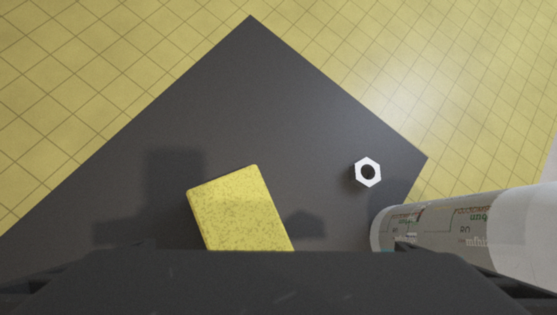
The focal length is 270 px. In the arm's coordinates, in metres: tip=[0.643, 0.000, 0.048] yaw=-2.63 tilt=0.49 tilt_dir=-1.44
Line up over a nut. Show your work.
Nut: at (370, 170)
Spot straight below the gripper: (253, 239)
Offset right in the image ≈ 0.120 m
Offset up in the image ≈ 0.066 m
Image right, in the arm's axes = (cos(yaw), sin(yaw)) = (cos(-2.63), sin(-2.63)) = (-0.872, -0.490)
Image up, in the arm's axes = (-sin(yaw), cos(yaw)) = (0.490, -0.872)
Move = offset right × image right + offset up × image up = 0.120 × (-0.872, -0.490) + 0.066 × (0.490, -0.872) = (-0.072, -0.116) m
Target = tip + move = (0.643, 0.000) + (-0.072, -0.116) = (0.571, -0.116) m
Length of the move = √((-0.072)² + (-0.116)²) = 0.137 m
Already lined up (within 0.02 m)? 0.137 ≥ 0.02, so no
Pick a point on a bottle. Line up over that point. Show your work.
Bottle: at (482, 230)
Spot straight below the gripper: (253, 239)
Offset right in the image ≈ 0.117 m
Offset up in the image ≈ 0.008 m
Image right, in the arm's axes = (cos(yaw), sin(yaw)) = (cos(-2.63), sin(-2.63)) = (-0.872, -0.490)
Image up, in the arm's axes = (-sin(yaw), cos(yaw)) = (0.490, -0.872)
Move = offset right × image right + offset up × image up = 0.117 × (-0.872, -0.490) + 0.008 × (0.490, -0.872) = (-0.098, -0.064) m
Target = tip + move = (0.643, 0.000) + (-0.098, -0.064) = (0.545, -0.064) m
Length of the move = √((-0.098)² + (-0.064)²) = 0.117 m
Already lined up (within 0.02 m)? 0.117 ≥ 0.02, so no
